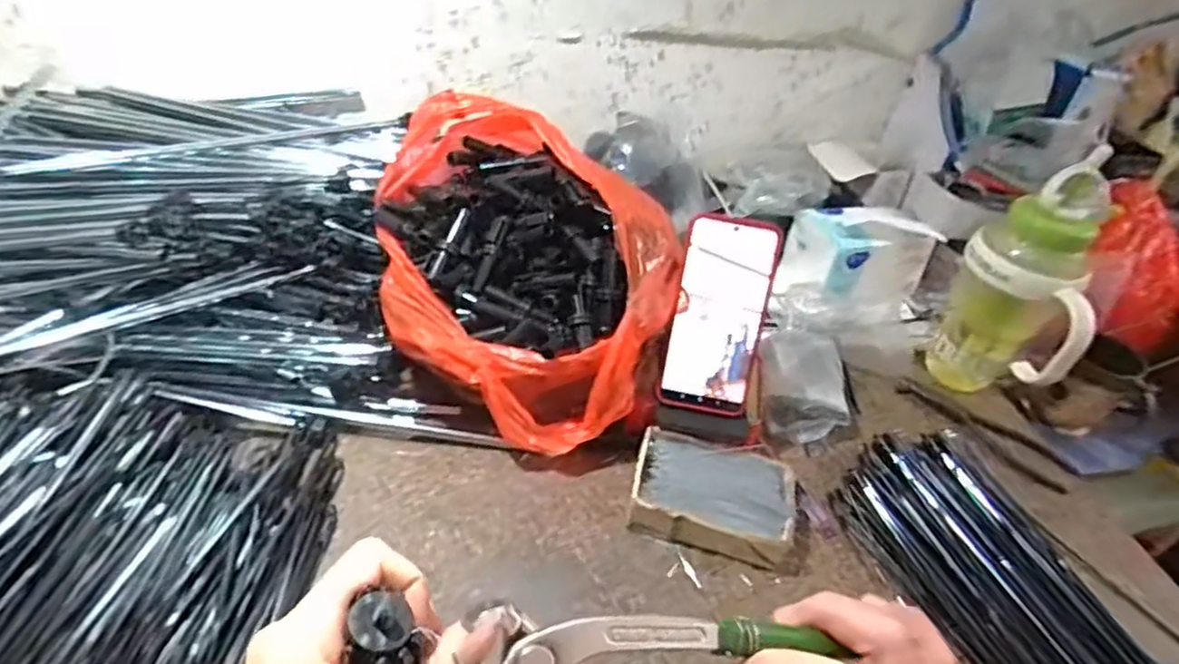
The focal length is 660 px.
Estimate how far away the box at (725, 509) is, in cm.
54.9
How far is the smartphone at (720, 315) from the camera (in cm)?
55.7
